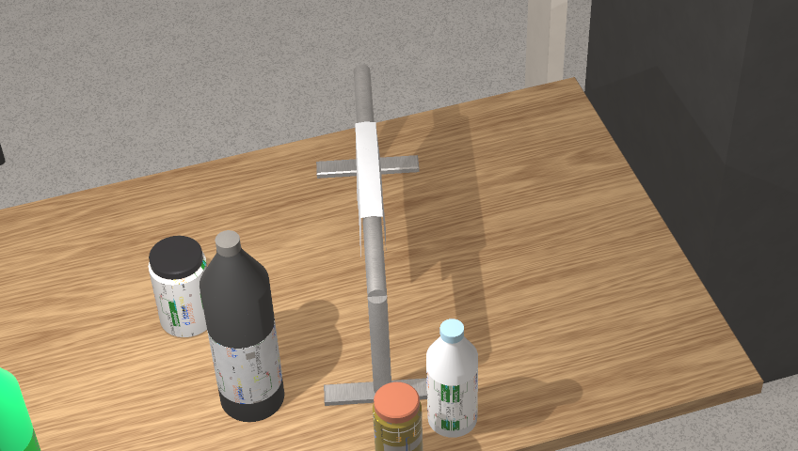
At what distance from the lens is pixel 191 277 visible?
2.064 metres

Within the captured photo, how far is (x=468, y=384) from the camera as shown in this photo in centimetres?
194.1

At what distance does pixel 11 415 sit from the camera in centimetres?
177.7

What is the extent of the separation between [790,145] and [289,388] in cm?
108.8

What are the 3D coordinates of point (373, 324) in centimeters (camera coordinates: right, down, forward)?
(-3.3, 12.8, 194.5)

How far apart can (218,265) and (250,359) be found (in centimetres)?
15.4

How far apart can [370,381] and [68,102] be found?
205.0cm

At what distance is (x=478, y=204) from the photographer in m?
2.316

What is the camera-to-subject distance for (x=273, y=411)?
204.2 cm

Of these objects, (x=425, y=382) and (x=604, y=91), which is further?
(x=604, y=91)

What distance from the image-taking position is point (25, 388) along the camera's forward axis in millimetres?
2090

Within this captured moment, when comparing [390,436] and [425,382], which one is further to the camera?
[425,382]

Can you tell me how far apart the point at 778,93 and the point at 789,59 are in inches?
2.84

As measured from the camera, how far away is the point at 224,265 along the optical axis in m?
1.856

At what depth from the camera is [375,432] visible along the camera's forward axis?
1.927m

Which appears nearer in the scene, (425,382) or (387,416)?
(387,416)

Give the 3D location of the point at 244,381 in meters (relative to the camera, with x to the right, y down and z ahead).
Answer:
(-0.202, 0.203, 1.975)
